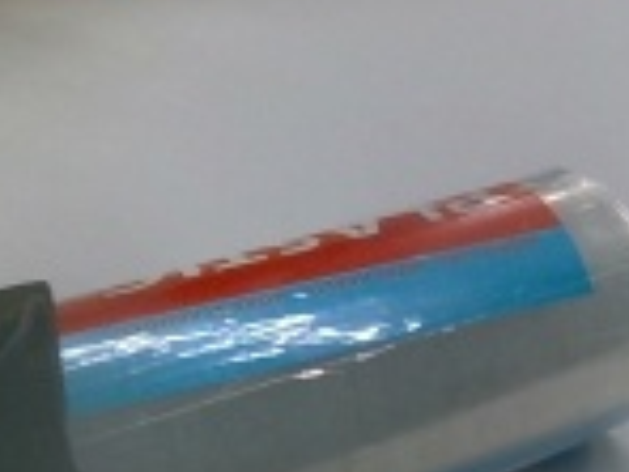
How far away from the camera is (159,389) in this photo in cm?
15.0

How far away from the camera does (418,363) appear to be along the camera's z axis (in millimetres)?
161

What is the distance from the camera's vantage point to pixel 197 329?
0.156 metres

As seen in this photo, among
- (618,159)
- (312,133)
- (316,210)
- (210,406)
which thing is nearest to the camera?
(210,406)

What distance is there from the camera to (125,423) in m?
0.146

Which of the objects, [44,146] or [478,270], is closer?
[478,270]

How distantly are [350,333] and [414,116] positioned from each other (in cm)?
20.8

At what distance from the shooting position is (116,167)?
0.327 meters

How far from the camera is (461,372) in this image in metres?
0.163

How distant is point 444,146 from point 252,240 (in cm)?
8.8

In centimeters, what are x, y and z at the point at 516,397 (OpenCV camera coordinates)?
(3.8, 3.0, 16.8)

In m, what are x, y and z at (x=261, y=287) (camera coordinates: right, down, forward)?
(-0.009, 0.009, 0.164)

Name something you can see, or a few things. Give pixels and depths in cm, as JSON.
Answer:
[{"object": "food wrap roll", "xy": [371, 338], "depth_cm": 16.0}]

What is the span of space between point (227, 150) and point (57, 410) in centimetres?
24.7

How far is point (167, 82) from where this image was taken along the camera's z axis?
0.386 metres

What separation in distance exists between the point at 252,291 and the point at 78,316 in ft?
0.095

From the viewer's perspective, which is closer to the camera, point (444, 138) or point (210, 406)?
point (210, 406)

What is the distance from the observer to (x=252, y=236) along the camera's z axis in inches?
11.30
